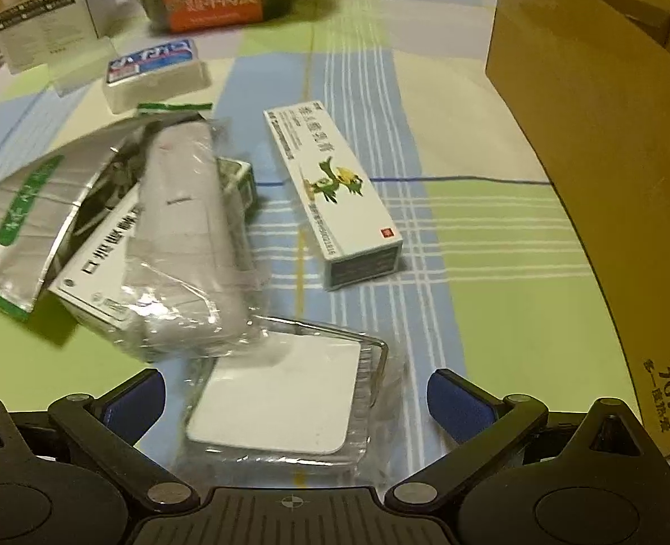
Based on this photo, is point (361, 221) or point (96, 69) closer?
point (361, 221)

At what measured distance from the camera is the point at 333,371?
0.474 ft

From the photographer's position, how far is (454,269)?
215mm

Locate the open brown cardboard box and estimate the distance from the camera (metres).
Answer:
[630,198], 0.171 metres

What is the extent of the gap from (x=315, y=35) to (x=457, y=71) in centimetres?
14.3

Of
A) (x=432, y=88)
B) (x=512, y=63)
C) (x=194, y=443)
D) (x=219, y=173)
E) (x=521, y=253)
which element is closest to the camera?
(x=194, y=443)

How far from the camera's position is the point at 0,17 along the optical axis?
11.79 inches

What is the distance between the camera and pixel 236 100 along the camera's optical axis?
0.988 ft

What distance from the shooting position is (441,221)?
0.233 meters

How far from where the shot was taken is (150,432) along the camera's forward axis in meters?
0.161

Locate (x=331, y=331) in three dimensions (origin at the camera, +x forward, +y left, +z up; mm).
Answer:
(164, 1, -23)

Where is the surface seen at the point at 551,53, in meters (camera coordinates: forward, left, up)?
(0.218, -0.143, 0.139)

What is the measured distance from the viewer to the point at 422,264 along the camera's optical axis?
8.52 inches

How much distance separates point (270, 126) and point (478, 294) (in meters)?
0.153

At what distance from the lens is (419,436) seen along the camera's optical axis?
6.48 inches

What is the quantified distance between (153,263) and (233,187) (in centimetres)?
6.9

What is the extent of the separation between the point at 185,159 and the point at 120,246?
5.6 cm

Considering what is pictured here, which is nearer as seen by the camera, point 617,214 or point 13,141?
point 617,214
